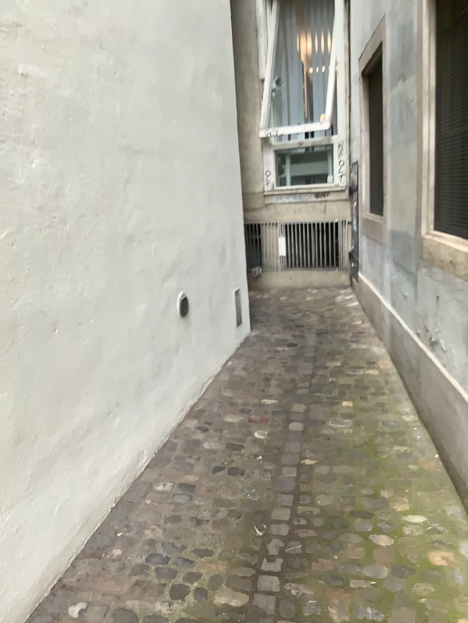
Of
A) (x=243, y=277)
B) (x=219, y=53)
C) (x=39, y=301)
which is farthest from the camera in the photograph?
(x=243, y=277)

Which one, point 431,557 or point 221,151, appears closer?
point 431,557

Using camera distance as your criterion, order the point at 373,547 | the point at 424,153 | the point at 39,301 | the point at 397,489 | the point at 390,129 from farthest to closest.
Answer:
the point at 390,129 → the point at 424,153 → the point at 397,489 → the point at 373,547 → the point at 39,301

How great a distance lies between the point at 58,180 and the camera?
2080 millimetres

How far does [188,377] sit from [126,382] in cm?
79

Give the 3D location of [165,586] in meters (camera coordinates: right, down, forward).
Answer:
(-0.26, 1.07, 1.99)

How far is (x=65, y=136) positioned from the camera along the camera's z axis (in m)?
2.13

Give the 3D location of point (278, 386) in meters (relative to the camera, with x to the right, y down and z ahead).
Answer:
(0.31, 0.56, 3.57)

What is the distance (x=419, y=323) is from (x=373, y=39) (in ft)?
8.09

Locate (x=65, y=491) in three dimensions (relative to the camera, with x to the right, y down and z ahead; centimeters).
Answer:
(-68, 76, 213)

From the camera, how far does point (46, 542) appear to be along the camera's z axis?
2004 millimetres

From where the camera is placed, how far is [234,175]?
14.4 ft

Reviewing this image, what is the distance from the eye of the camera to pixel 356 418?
308cm

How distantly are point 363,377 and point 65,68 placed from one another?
8.55 feet

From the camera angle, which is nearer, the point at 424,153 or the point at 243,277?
the point at 424,153

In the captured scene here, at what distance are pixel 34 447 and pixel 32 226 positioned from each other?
0.82m

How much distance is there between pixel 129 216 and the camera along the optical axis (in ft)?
8.63

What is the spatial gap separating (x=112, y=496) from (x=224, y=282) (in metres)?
2.02

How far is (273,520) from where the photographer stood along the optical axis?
231 cm

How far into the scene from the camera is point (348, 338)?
14.3ft

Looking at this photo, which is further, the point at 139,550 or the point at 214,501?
the point at 214,501

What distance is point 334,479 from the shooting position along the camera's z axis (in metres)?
2.55

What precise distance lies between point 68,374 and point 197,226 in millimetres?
1671
